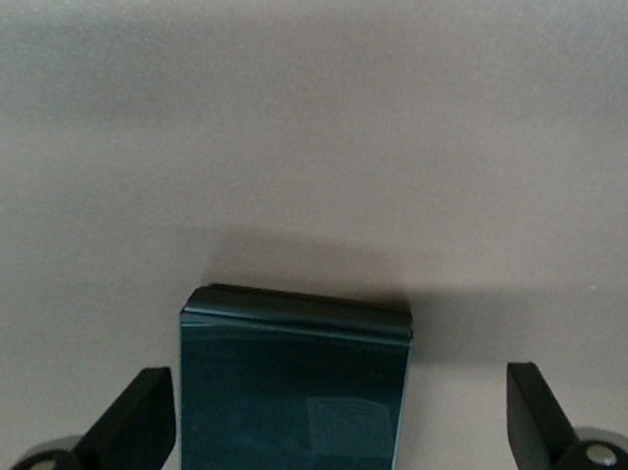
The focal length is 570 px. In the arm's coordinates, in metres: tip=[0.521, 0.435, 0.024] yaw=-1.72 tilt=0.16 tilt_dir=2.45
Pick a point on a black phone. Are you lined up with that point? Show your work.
Black phone: pixel (293, 418)
Going straight down, the gripper lands at: (343, 363)
Gap right in the image ≈ -0.017 m
Gap up in the image ≈ -0.021 m
Image right, in the arm's axes = (cos(yaw), sin(yaw)) = (cos(-1.72), sin(-1.72)) = (-0.149, -0.989)
Image up, in the arm's axes = (-sin(yaw), cos(yaw)) = (0.989, -0.149)
Move = gap right × image right + gap up × image up = -0.017 × (-0.149, -0.989) + (-0.021) × (0.989, -0.149) = (-0.018, 0.020) m
New position = tip + move = (0.521, 0.435) + (-0.018, 0.020) = (0.503, 0.455) m
Length of the move = √((-0.018)² + 0.020²) = 0.027 m
Lined up (within 0.02 m)? 0.027 ≥ 0.02, so no
